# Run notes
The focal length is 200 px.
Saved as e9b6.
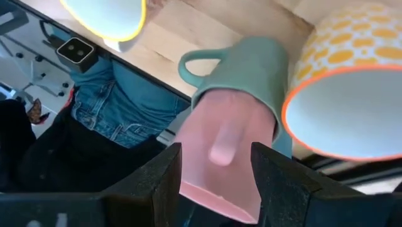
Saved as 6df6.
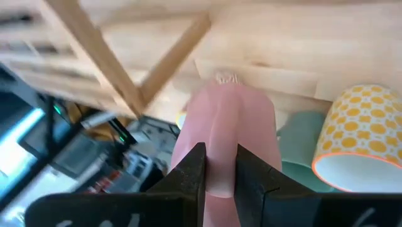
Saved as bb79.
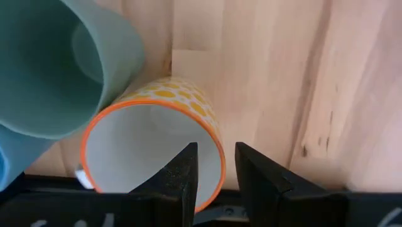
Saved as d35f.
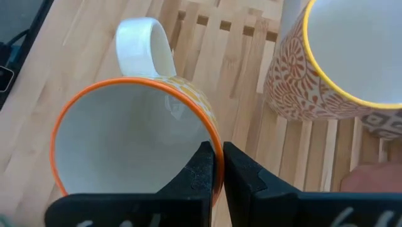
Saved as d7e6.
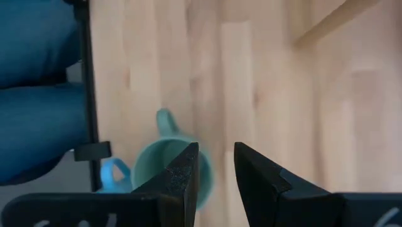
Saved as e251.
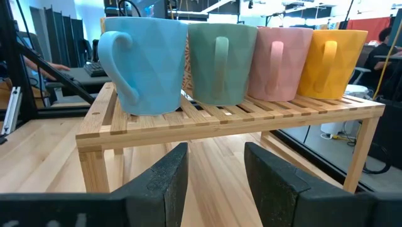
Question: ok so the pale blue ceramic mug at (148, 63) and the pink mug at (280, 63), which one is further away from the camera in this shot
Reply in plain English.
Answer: My answer is the pink mug.

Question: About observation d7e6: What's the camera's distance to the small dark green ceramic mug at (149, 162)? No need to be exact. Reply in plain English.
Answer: The camera is 25 centimeters from the small dark green ceramic mug at (149, 162).

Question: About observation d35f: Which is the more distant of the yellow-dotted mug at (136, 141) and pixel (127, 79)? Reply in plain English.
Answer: Looks like the yellow-dotted mug at (136, 141).

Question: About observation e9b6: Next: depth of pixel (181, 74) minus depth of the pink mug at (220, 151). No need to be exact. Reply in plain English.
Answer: It's 7 centimeters deeper.

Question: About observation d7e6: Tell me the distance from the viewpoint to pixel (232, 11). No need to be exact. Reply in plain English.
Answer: Around 30 centimeters.

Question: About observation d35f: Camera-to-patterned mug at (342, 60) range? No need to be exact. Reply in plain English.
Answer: Its depth is about 13 centimeters.

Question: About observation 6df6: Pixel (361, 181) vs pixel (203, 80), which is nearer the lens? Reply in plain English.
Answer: pixel (361, 181)

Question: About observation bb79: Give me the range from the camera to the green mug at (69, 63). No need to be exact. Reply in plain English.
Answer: The green mug at (69, 63) sits about 18 centimeters away.

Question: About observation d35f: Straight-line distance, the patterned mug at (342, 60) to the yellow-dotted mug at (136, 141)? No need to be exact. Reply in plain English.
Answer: Around 14 centimeters, point to point.

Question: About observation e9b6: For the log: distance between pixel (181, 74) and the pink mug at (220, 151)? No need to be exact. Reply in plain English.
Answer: It comes to 10 centimeters.

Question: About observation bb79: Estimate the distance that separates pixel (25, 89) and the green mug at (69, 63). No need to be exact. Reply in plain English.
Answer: Around 6 centimeters, point to point.

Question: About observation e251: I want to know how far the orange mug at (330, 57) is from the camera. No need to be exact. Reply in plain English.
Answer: The orange mug at (330, 57) sits about 27 centimeters away.

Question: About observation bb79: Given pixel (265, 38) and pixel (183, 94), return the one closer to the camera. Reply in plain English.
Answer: Pixel (183, 94), it seems.

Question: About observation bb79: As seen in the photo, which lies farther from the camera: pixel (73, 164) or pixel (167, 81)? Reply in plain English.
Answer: That's pixel (73, 164).

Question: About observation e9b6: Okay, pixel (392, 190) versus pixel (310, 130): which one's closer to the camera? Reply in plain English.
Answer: Pixel (310, 130), by the look of it.

